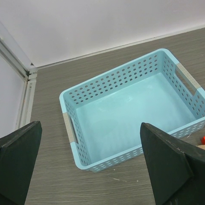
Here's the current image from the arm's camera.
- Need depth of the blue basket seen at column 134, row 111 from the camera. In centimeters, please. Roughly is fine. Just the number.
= 48
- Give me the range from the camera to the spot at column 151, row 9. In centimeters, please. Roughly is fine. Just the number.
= 55
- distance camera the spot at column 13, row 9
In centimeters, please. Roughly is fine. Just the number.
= 51
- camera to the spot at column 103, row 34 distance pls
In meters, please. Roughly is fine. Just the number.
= 0.60
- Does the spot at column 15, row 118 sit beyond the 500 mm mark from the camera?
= yes
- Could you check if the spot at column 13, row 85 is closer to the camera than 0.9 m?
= yes
